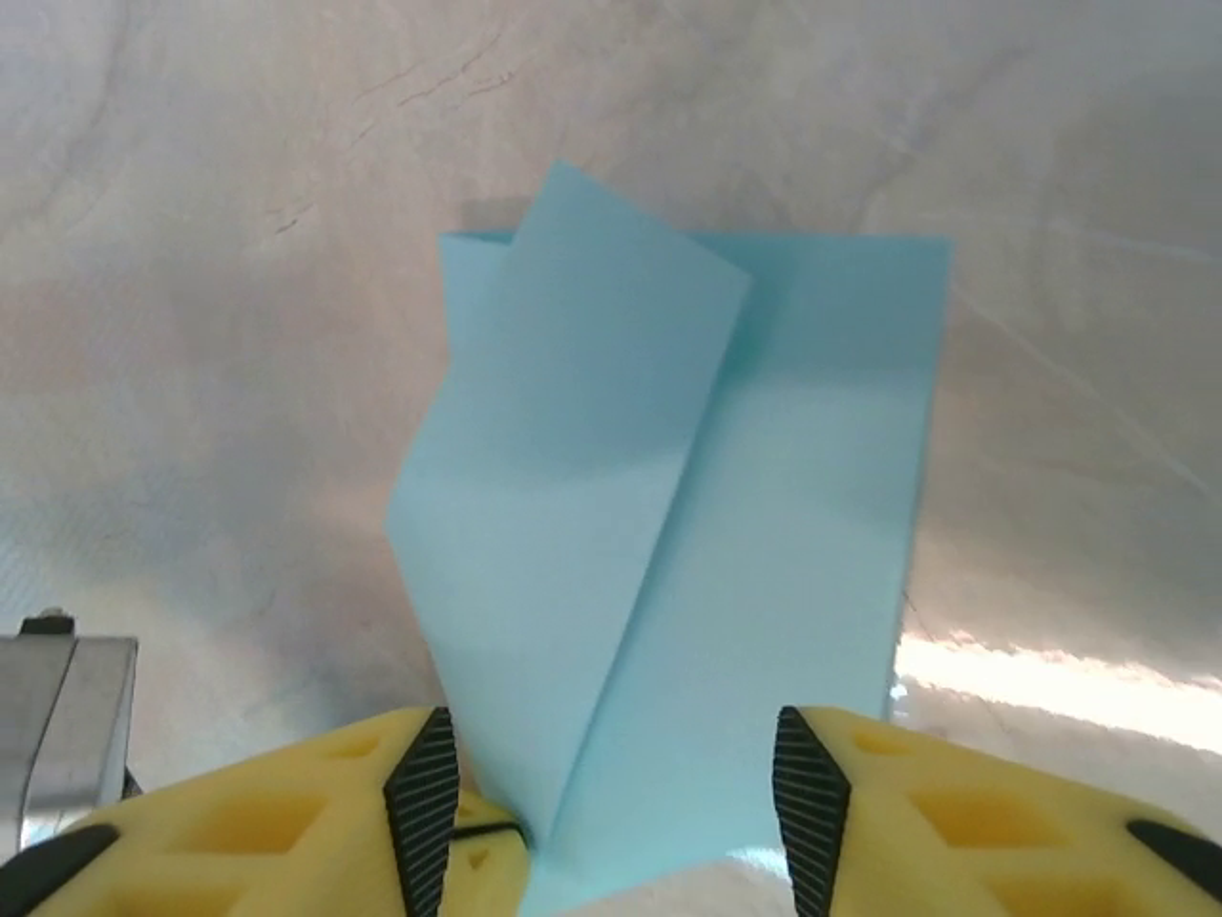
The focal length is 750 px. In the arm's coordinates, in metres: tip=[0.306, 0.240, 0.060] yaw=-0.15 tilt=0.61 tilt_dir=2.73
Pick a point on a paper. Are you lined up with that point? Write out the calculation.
Paper: at (669, 497)
Going straight down, the gripper lands at: (773, 585)
Error right in the image ≈ -0.021 m
Error up in the image ≈ 0.012 m
Image right, in the arm's axes = (cos(yaw), sin(yaw)) = (cos(-0.15), sin(-0.15)) = (0.989, -0.149)
Image up, in the arm's axes = (-sin(yaw), cos(yaw)) = (0.149, 0.989)
Move = error right × image right + error up × image up = -0.021 × (0.989, -0.149) + 0.012 × (0.149, 0.989) = (-0.019, 0.015) m
Target = tip + move = (0.306, 0.240) + (-0.019, 0.015) = (0.287, 0.255) m
Length of the move = √((-0.019)² + 0.015²) = 0.024 m
Lined up (within 0.02 m)? 0.024 ≥ 0.02, so no
